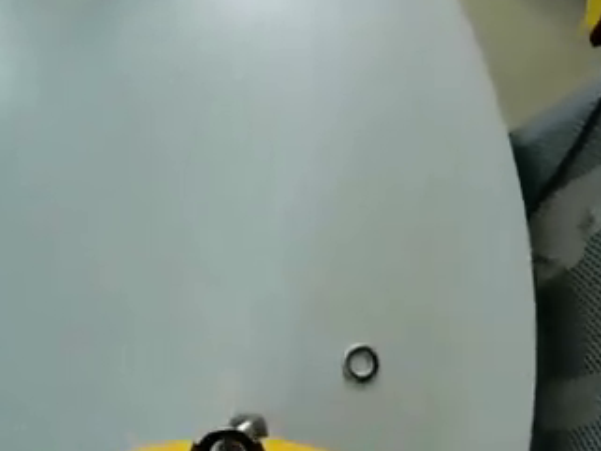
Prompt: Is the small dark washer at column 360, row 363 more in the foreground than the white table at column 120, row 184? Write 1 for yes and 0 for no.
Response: 1

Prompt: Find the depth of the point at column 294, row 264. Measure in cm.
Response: The camera is 20.7 cm from the point at column 294, row 264.

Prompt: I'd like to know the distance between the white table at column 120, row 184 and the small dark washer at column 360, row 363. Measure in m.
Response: They're about 0.175 m apart.

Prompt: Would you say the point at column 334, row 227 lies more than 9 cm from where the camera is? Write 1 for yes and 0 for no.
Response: 1

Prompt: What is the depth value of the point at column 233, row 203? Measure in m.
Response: About 0.221 m from the camera.

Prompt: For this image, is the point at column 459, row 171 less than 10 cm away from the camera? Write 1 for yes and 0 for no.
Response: 0

